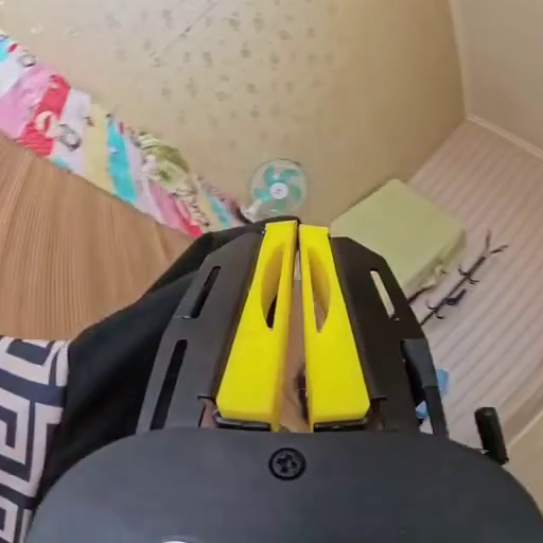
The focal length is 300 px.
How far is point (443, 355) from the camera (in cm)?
235.6
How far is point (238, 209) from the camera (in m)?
1.92
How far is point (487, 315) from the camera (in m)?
2.33
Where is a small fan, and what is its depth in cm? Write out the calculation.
Location: (277, 187)
Opposite edges: (249, 190), (305, 190)
Apparent span = 305 − 249 = 56 px
Physical span ≈ 35.4 cm
Depth = focal length × physical span ÷ apparent span = 300 × 35.4 ÷ 56 = 189.6 cm
